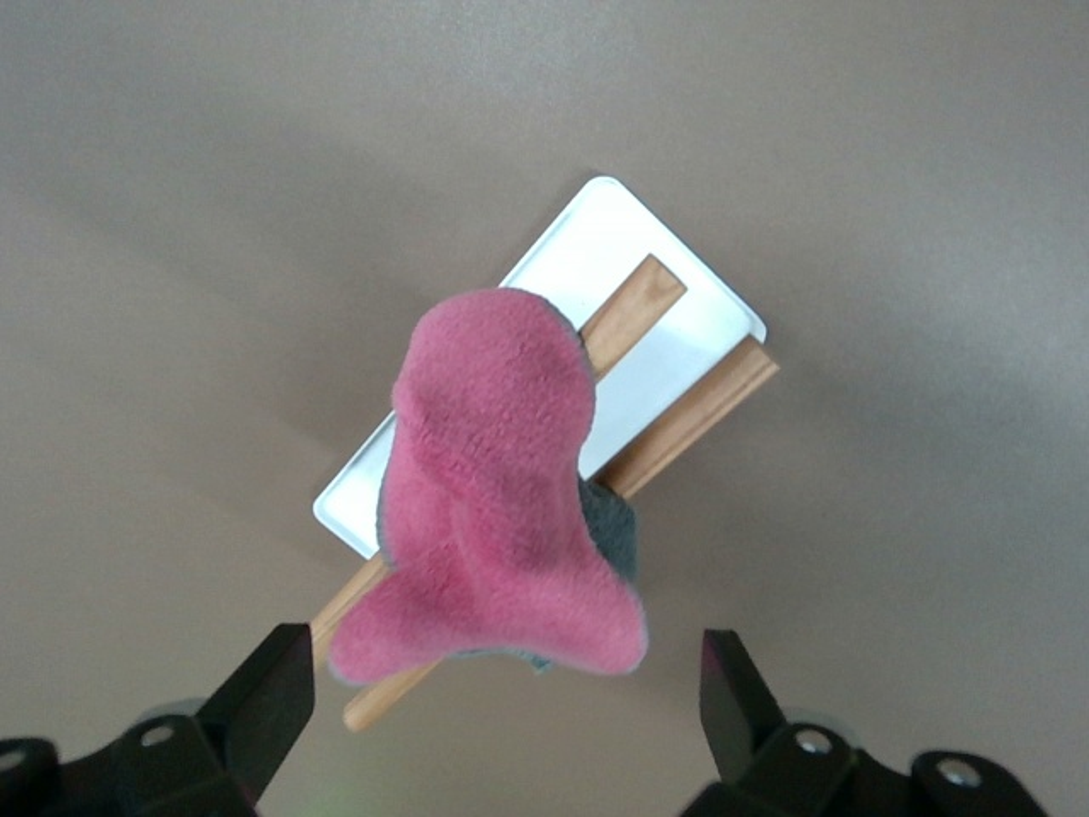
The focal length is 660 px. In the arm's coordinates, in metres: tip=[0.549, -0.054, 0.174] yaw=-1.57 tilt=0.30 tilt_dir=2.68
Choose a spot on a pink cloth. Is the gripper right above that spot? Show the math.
Pink cloth: pixel (501, 569)
Going straight down, the gripper lands at: (519, 624)
Offset right in the image ≈ -0.004 m
Offset up in the image ≈ 0.018 m
Image right, in the arm's axes = (cos(yaw), sin(yaw)) = (cos(-1.57), sin(-1.57)) = (0.001, -1.000)
Image up, in the arm's axes = (-sin(yaw), cos(yaw)) = (1.000, 0.001)
Move = offset right × image right + offset up × image up = -0.004 × (0.001, -1.000) + 0.018 × (1.000, 0.001) = (0.018, 0.004) m
Target = tip + move = (0.549, -0.054) + (0.018, 0.004) = (0.567, -0.050) m
Length of the move = √(0.018² + 0.004²) = 0.018 m
Lined up (within 0.02 m)? 0.018 < 0.02, so yes
